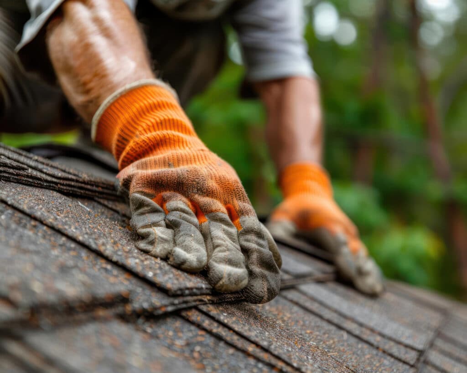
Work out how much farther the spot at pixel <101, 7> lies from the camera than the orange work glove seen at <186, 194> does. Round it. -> 10 cm.
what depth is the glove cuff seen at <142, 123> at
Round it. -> 54 cm.
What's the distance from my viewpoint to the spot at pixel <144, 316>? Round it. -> 38 cm.
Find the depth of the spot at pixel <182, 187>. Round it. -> 49 cm.
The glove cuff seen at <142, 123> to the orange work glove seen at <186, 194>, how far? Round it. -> 9 cm.
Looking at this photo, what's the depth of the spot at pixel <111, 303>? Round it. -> 36 cm.
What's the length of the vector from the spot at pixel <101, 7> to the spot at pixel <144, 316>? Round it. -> 34 cm.
